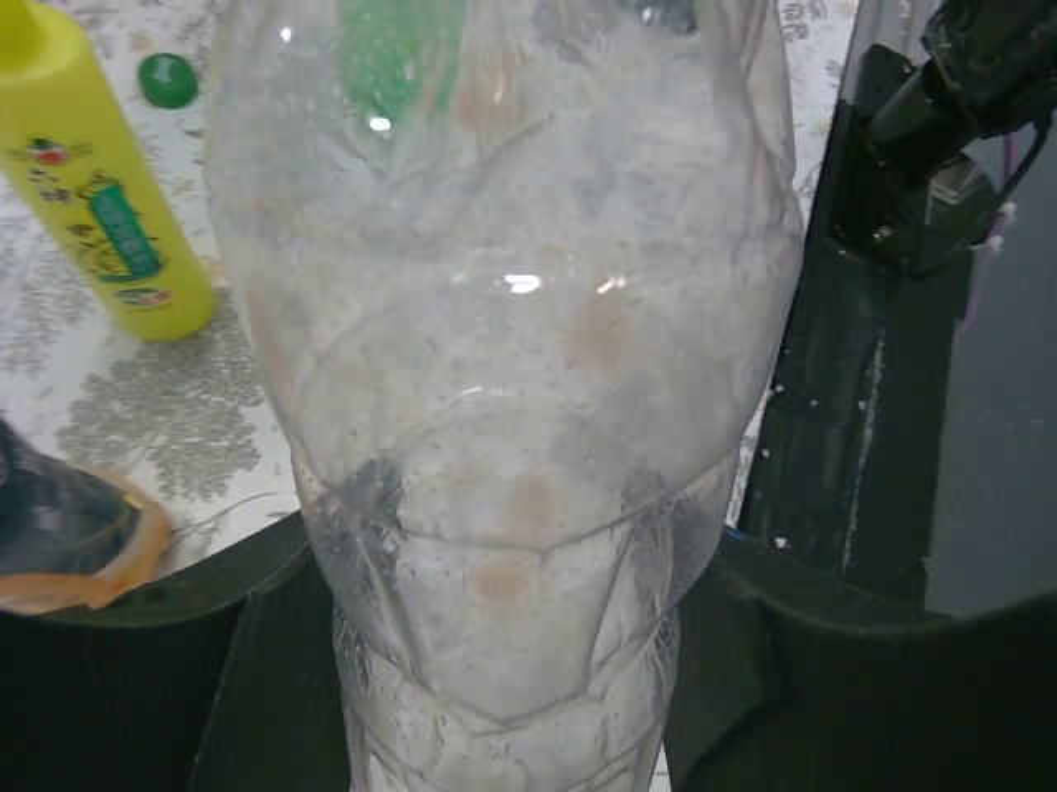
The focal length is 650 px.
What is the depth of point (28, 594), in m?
0.197
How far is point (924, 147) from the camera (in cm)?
44.2
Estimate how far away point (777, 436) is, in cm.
39.3
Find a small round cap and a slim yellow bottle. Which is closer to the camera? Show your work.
Small round cap: at (167, 78), depth ~ 35.6 cm
Slim yellow bottle: at (71, 157), depth ~ 20.3 cm
Depths: 20.3 < 35.6
Closer: slim yellow bottle
